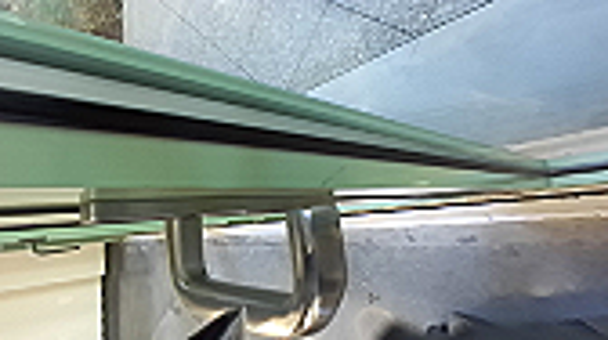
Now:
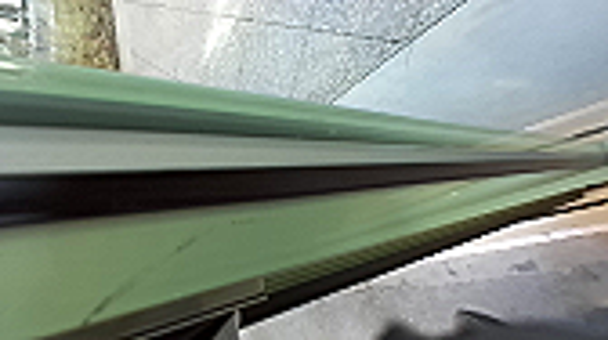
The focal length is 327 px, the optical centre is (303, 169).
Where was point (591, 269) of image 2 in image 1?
[515, 247]
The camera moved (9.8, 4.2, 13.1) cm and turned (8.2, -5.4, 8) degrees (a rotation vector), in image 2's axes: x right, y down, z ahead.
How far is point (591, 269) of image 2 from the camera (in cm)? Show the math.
Same point in image 1: (515, 247)
Lens distortion: small
Without the rotation = (515, 247) rotated by (-8.2, 5.4, -8) degrees = (586, 269)
Parallax in x = 586 - 591 = -5 px, too small to triangulate
Depth by eye ≈ 75.7 cm
